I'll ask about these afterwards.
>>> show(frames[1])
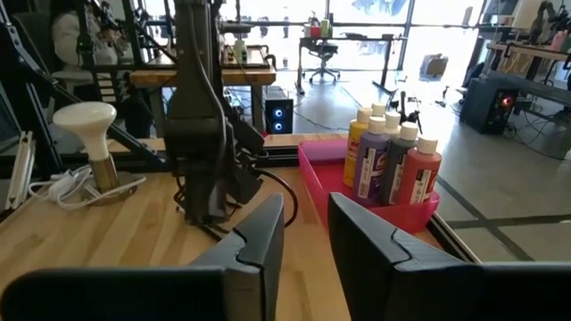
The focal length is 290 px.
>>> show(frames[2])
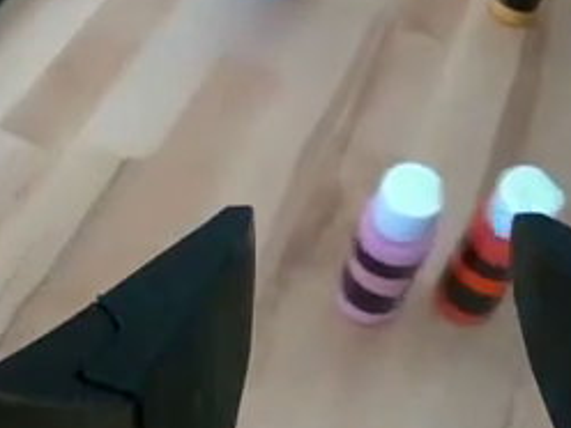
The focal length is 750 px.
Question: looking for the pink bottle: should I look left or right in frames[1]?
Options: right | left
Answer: right

